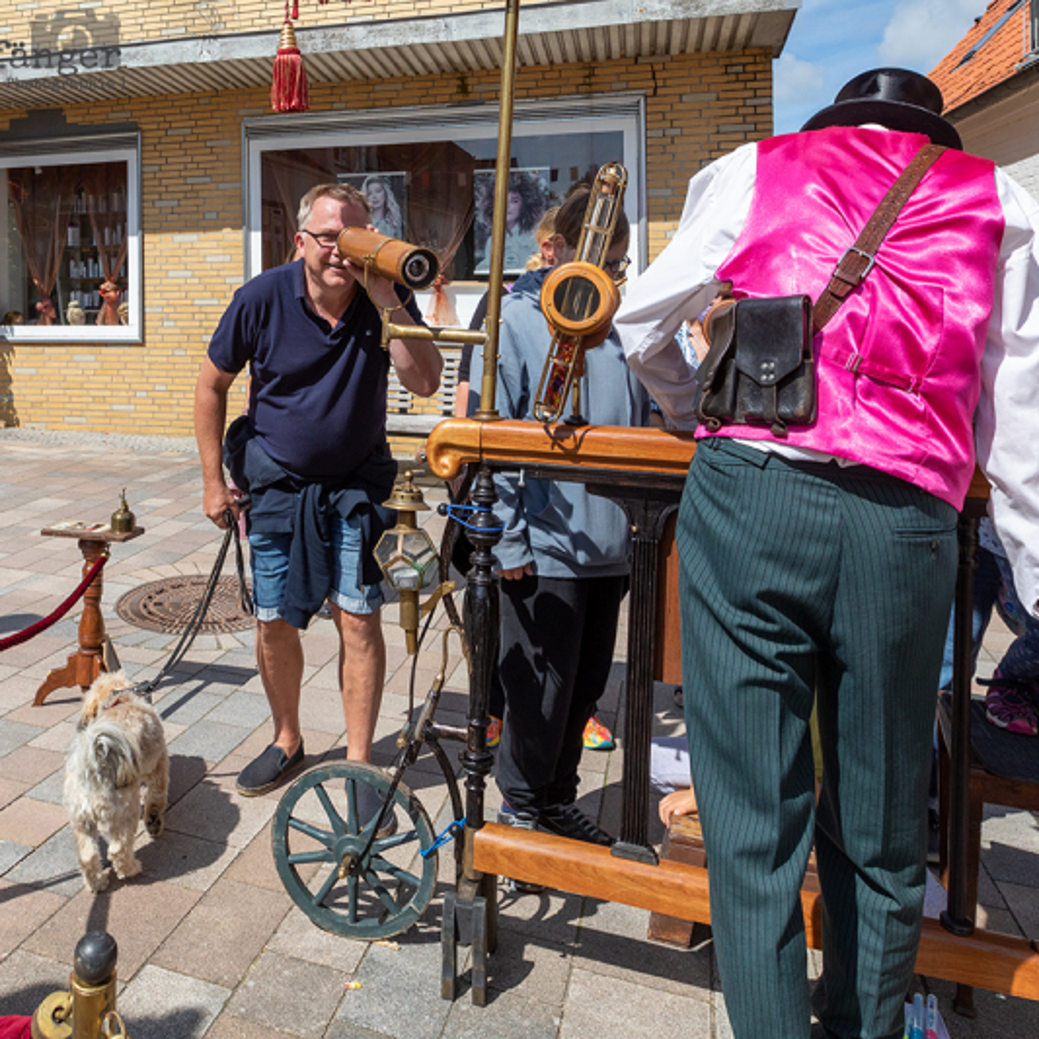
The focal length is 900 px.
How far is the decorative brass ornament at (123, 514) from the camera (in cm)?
337.3
